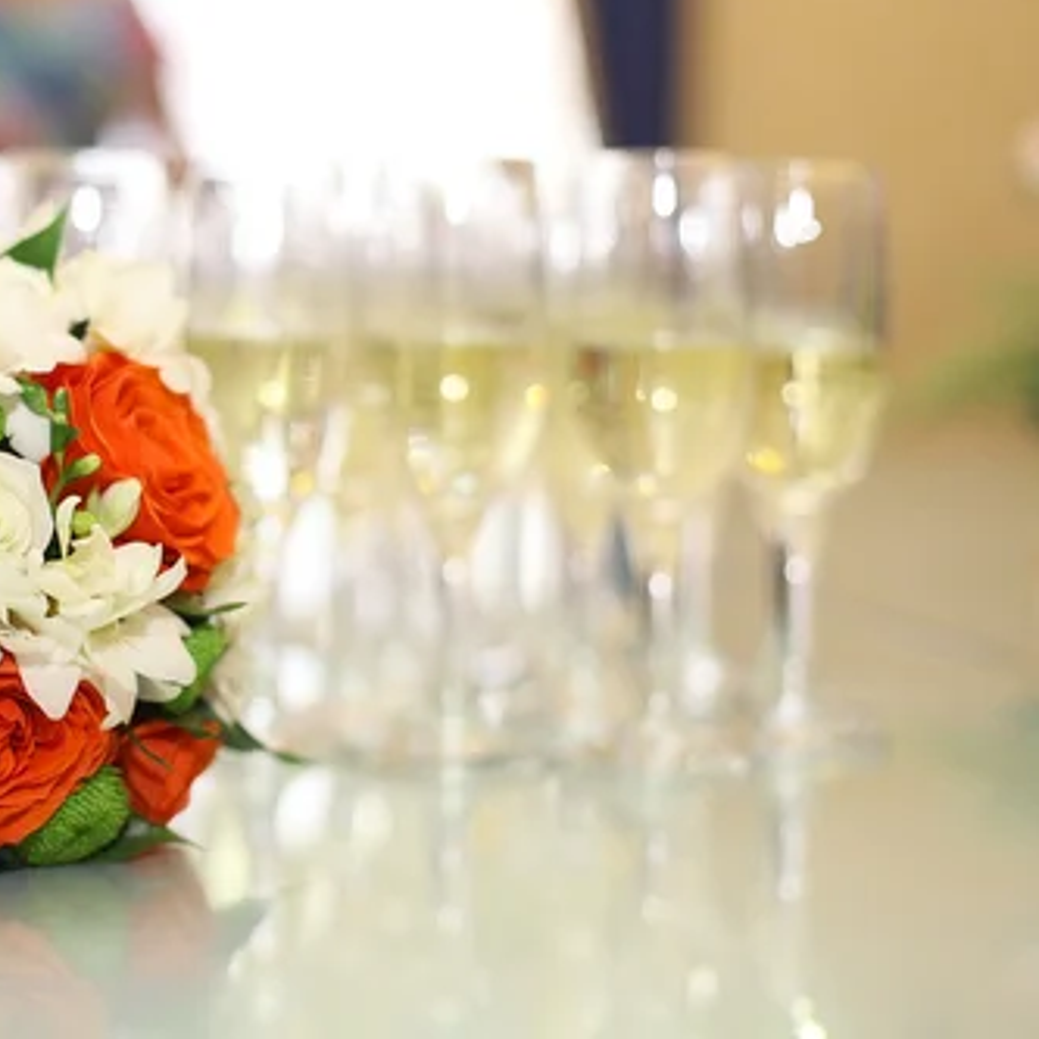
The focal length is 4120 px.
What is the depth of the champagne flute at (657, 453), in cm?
122.1
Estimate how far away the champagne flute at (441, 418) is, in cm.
123.2
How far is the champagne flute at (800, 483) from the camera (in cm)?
123.5
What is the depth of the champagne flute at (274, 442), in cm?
124.0
